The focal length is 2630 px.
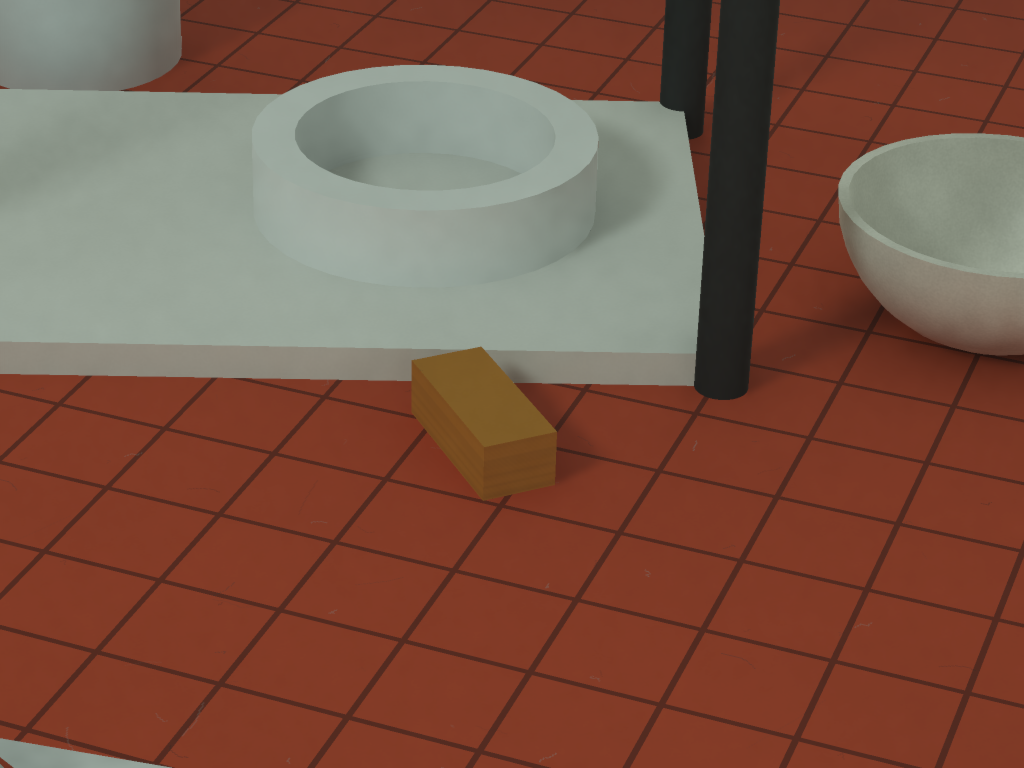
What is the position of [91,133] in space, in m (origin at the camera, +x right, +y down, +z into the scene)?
(-0.131, -0.078, 0.817)

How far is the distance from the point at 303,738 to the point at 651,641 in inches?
3.42

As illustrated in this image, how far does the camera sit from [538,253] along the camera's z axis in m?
0.74

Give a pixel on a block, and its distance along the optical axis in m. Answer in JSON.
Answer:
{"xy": [483, 423], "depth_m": 0.660}

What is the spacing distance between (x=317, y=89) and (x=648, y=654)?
25.7cm

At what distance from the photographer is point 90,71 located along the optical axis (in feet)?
2.83

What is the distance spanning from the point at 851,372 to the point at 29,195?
0.816 ft

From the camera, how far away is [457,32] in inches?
36.26

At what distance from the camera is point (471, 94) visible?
0.80 m

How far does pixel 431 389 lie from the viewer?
678 mm

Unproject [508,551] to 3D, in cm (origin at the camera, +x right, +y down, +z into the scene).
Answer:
(-0.1, 4.1, 63.9)

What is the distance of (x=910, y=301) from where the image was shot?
2.324ft

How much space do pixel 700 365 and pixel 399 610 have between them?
130mm

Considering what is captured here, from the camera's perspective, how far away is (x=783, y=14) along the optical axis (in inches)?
37.14

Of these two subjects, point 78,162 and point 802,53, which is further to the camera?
point 802,53

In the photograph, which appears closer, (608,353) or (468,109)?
(608,353)

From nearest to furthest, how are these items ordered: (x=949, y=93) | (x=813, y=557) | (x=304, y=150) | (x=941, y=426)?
(x=813, y=557) → (x=941, y=426) → (x=304, y=150) → (x=949, y=93)

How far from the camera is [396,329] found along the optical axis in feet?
2.34
